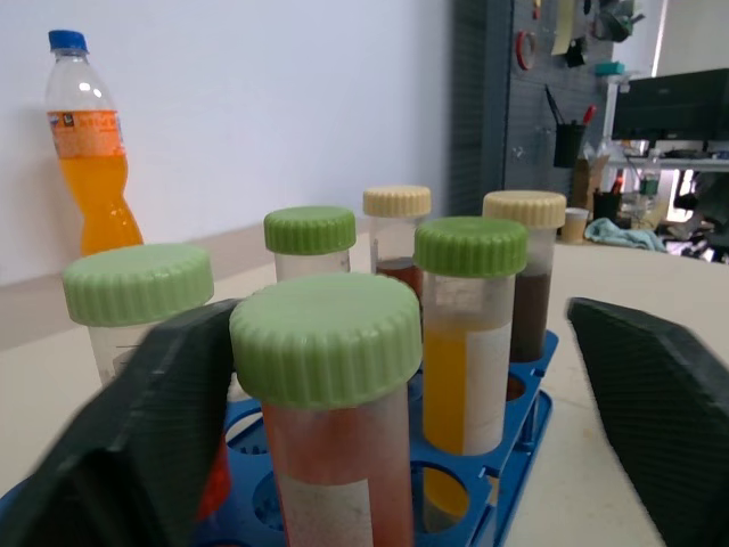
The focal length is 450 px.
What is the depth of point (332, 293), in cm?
8.7
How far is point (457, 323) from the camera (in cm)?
13.9
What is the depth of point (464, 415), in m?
0.15
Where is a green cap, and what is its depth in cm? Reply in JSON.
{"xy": [330, 341], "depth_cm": 7.0}
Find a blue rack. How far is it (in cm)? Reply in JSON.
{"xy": [248, 519], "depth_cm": 12.4}
